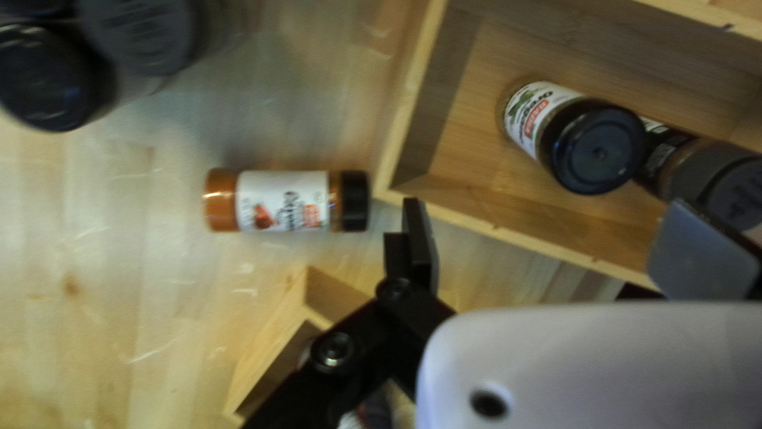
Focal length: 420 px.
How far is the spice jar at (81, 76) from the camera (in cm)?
16.8
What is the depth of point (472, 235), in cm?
34.6
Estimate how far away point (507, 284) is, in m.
0.37
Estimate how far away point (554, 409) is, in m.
0.07
